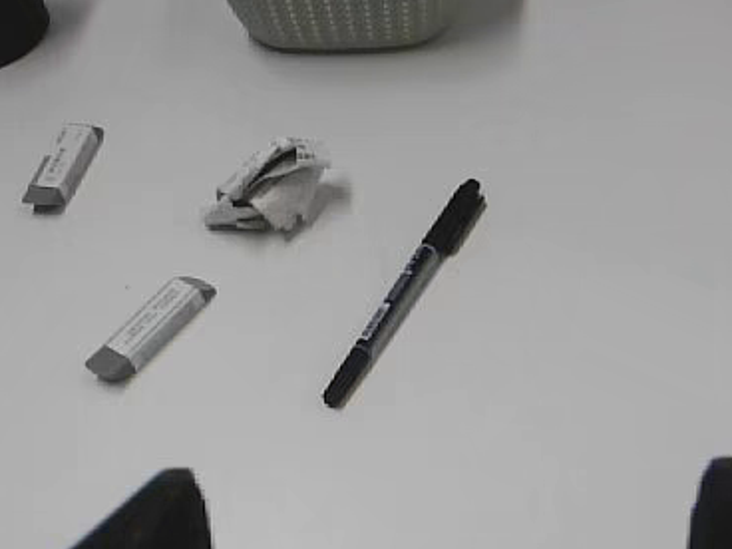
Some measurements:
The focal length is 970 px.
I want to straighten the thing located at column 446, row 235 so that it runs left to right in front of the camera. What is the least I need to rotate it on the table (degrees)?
59

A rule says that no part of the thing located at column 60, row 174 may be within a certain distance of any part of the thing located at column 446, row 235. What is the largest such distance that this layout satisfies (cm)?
17.3

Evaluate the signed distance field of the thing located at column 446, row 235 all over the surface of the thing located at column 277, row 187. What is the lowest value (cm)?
5.5

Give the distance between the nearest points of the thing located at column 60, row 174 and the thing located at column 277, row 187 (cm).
7.1

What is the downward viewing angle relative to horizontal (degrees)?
48

